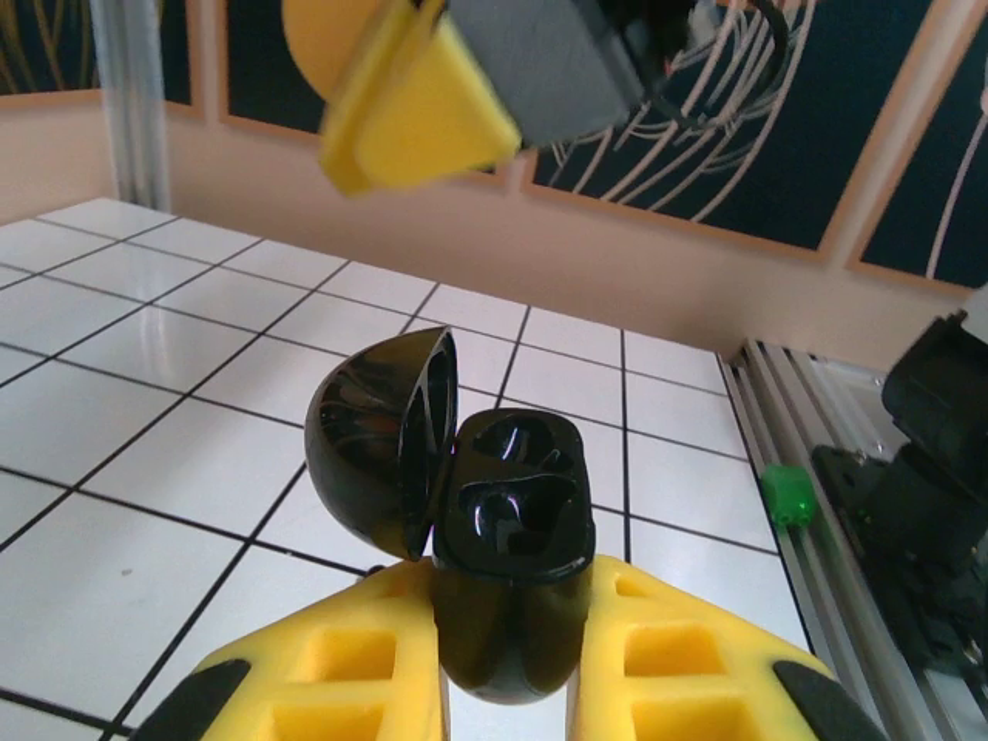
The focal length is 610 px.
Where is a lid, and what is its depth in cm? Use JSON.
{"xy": [382, 412], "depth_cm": 7.3}
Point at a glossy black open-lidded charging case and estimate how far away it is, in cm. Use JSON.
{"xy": [499, 487], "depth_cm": 7.8}
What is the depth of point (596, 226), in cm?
66.4
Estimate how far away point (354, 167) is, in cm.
17.9
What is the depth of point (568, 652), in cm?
7.2
